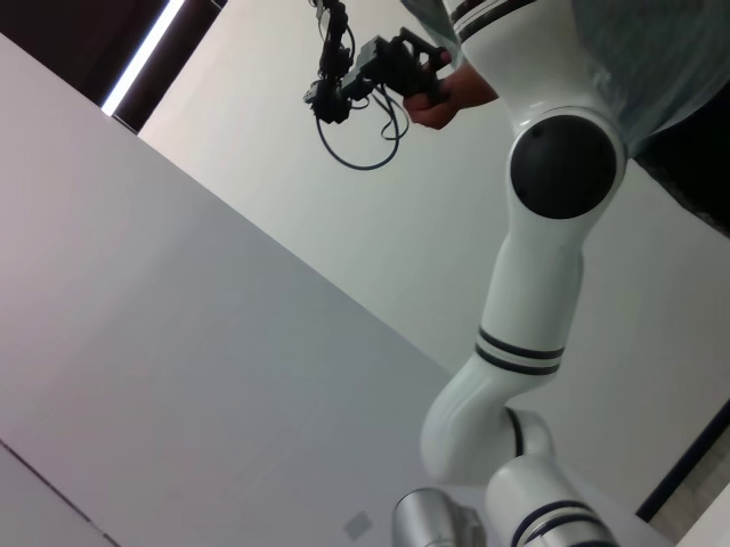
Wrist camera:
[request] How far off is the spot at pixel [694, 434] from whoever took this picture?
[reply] 98.9 in
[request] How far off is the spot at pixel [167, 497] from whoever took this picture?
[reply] 33.3 in
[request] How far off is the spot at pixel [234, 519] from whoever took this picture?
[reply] 32.7 in
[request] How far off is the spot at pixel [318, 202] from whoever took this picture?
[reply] 94.6 in
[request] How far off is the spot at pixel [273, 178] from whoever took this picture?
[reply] 96.0 in
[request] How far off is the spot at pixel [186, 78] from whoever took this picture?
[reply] 101.5 in
